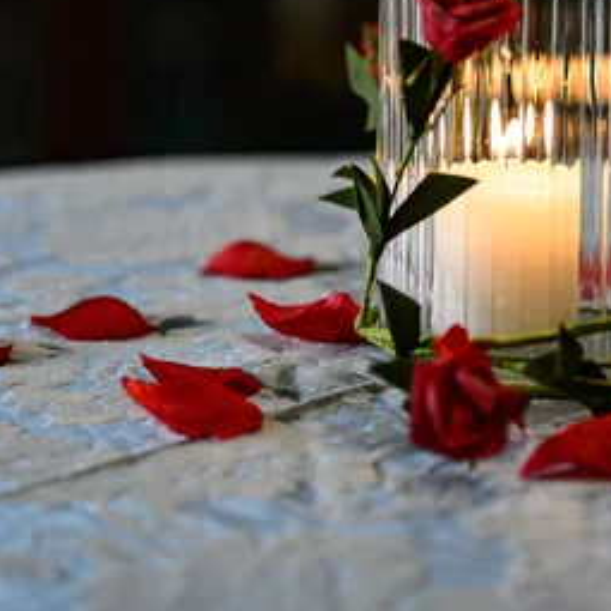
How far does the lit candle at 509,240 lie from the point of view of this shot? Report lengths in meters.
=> Roughly 0.988 m.
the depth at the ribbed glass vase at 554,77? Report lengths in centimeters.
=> Roughly 100.5 cm.
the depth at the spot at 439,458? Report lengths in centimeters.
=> Roughly 92.2 cm.
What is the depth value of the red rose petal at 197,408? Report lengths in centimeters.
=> Roughly 94.8 cm.
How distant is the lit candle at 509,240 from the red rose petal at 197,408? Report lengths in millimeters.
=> Roughly 125 mm.
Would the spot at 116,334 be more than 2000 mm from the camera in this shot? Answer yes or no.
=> No.
